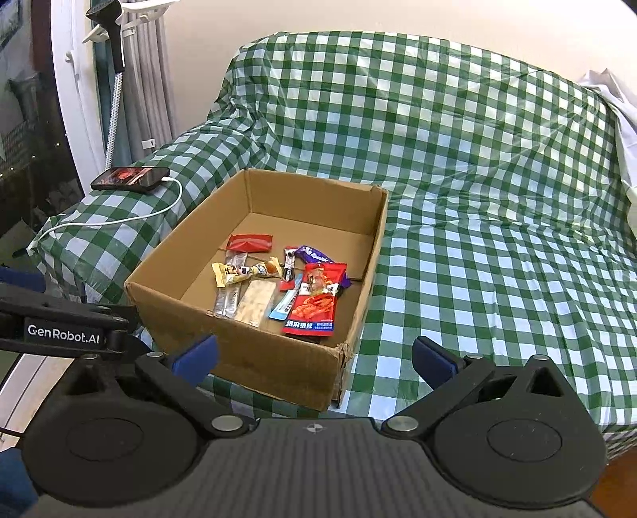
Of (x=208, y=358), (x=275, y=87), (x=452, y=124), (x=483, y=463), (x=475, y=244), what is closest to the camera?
(x=483, y=463)

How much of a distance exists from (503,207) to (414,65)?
1.441 feet

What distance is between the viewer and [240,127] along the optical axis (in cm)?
71.1

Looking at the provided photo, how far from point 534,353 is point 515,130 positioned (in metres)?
0.588

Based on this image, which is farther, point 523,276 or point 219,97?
point 219,97

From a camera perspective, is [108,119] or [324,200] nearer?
[324,200]

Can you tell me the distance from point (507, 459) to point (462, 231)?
65.5cm

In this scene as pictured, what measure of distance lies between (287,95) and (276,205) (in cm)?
37.1

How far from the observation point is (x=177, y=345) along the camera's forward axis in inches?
13.66

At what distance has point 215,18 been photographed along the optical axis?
720 millimetres

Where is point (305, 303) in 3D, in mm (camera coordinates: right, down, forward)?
(-12, 48, 394)

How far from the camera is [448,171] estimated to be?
69.6 cm

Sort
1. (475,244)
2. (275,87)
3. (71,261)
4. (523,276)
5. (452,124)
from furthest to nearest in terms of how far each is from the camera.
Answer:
(275,87) > (452,124) > (475,244) > (523,276) > (71,261)

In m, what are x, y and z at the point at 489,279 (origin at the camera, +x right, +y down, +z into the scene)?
(0.331, 0.024, 0.500)

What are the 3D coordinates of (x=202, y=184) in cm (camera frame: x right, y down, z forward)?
(-22.6, -16.3, 55.1)

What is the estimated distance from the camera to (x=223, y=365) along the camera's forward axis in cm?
33.7

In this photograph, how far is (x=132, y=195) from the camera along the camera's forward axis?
1.394 feet

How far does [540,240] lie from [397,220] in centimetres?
38.7

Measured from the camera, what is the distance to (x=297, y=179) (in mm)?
530

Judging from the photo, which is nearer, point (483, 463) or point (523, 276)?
point (483, 463)

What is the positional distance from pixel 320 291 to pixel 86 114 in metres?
1.134

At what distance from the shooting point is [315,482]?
0.133 ft

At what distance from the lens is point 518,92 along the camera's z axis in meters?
0.560
